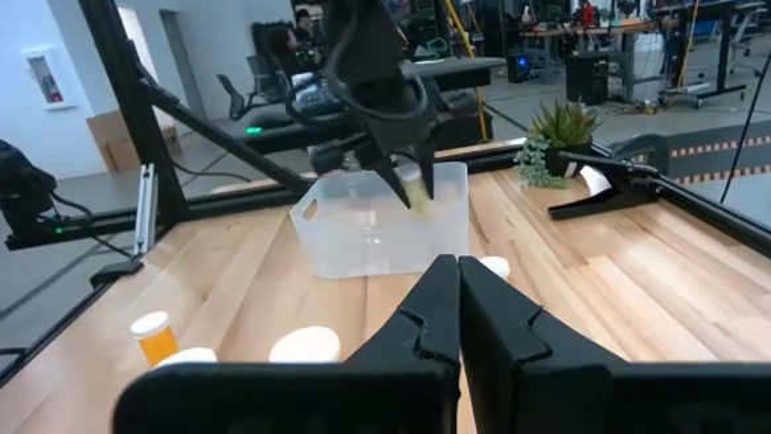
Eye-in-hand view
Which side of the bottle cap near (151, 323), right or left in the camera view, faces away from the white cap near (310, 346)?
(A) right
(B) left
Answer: B
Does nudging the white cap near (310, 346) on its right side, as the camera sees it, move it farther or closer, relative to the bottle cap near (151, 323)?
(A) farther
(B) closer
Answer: B
